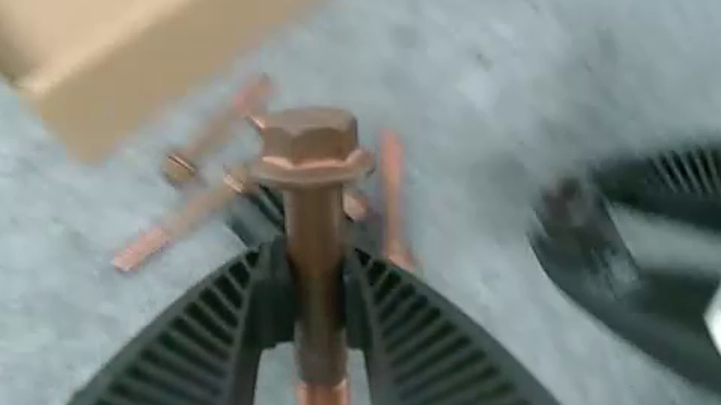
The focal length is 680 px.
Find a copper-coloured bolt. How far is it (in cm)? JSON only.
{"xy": [179, 166], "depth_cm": 32.4}
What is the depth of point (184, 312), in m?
0.106
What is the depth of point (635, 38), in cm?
38.3
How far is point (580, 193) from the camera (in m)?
0.209
